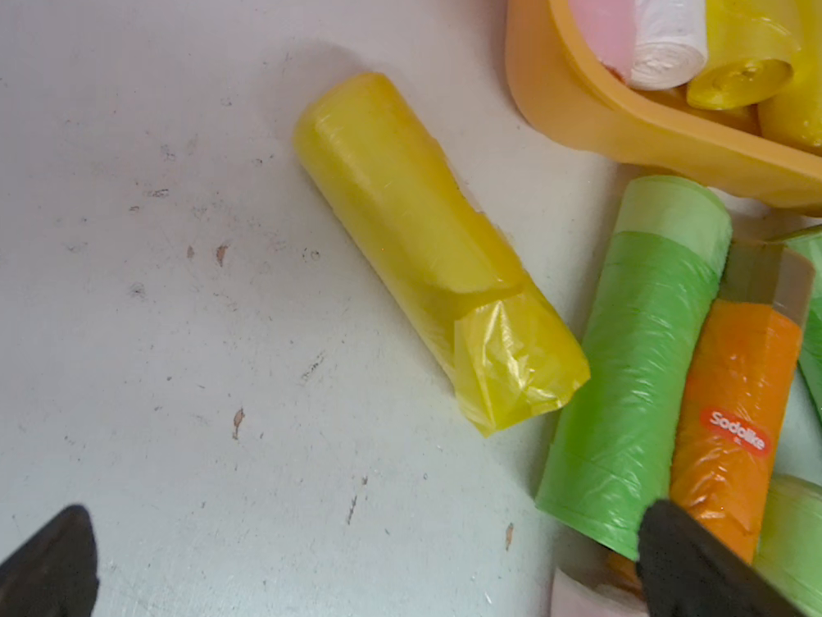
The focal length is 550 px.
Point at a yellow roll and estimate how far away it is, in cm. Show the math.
Pixel: (439, 255)
Opposite edges: (323, 96), (545, 413)
Size in pixels = √((545 - 323)² + (413 - 96)²) = 387 px
Physical size ≈ 13.7 cm
Distance from the camera = focal length · physical size / size in pixels = 550 · 13.7 / 387 = 19.5 cm
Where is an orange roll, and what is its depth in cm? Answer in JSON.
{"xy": [738, 418], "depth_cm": 21.9}
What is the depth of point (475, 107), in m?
0.268
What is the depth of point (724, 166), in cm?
23.4
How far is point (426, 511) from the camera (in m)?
0.226
